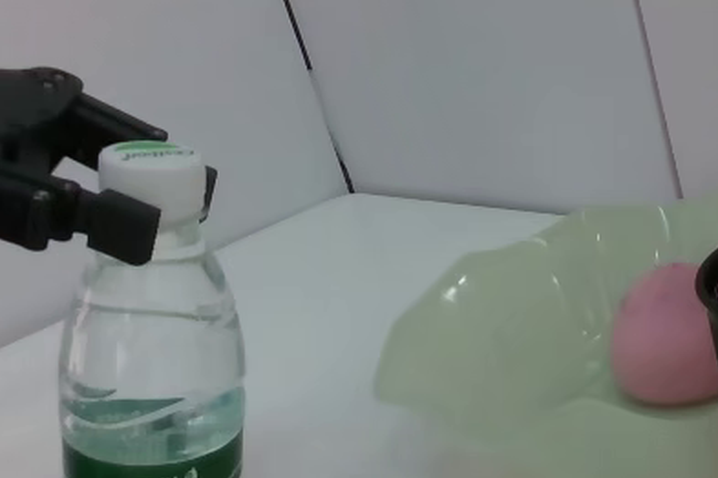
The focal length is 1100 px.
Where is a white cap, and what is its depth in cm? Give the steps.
Position in the image: (154, 172)
Endpoints: (99, 167), (208, 197)
Size in pixels = √((208 − 99)² + (197 − 167)²) = 113 px
Real size ≈ 3.2 cm
Distance from the camera = focal length × real size ÷ size in pixels = 1100 × 3.2 ÷ 113 = 31.2 cm
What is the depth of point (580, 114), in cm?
69.2
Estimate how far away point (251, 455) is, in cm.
53.7
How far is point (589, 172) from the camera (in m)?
0.71
